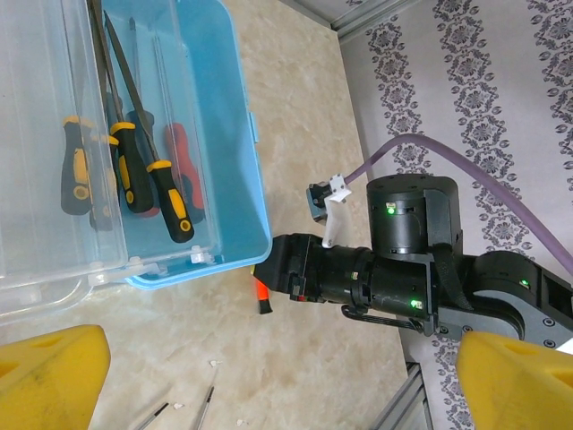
The orange-and-black handle at pixel [174, 210] is located 18 cm from the end effector's fingertips.
